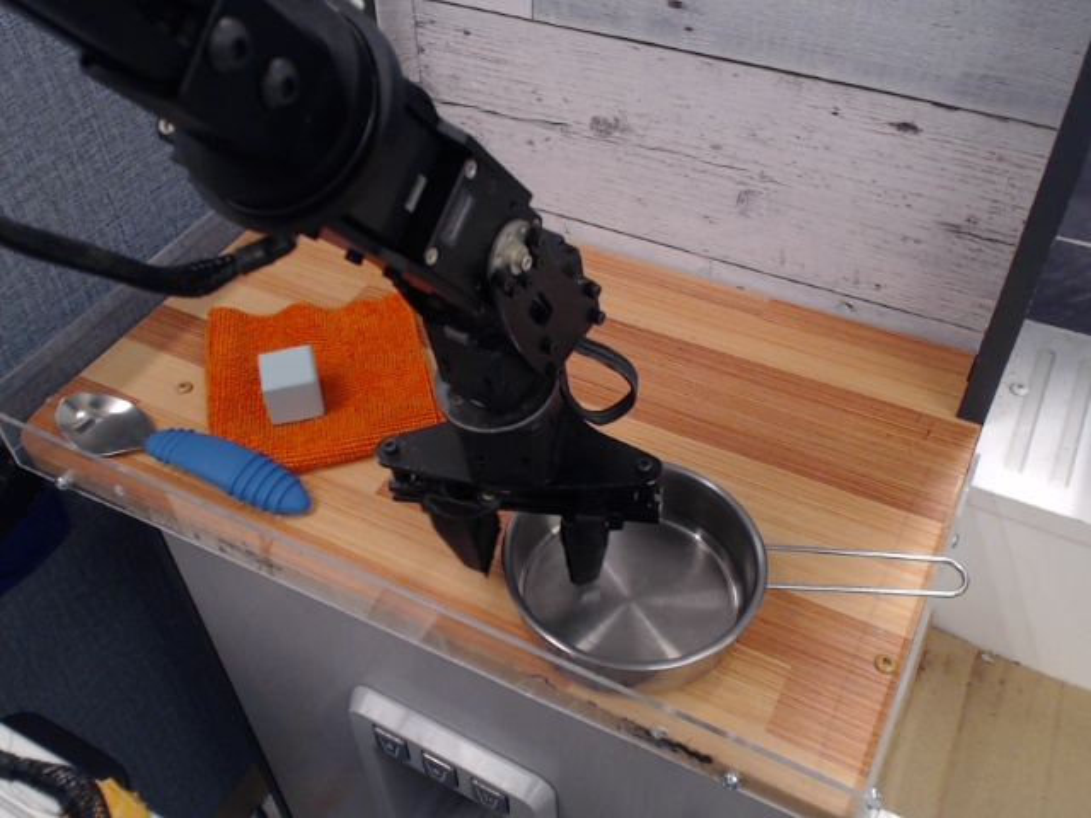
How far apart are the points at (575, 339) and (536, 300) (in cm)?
2.1
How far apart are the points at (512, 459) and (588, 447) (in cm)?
3.3
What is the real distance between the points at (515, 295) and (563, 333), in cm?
3.7
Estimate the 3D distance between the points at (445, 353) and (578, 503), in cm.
8.6
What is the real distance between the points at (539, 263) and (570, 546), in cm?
13.3
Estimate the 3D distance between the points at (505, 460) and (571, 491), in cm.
2.7
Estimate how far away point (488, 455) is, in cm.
34.2
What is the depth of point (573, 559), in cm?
38.4
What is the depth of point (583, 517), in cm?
36.1
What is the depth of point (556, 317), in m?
0.297
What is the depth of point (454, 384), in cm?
31.9
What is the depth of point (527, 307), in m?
0.280
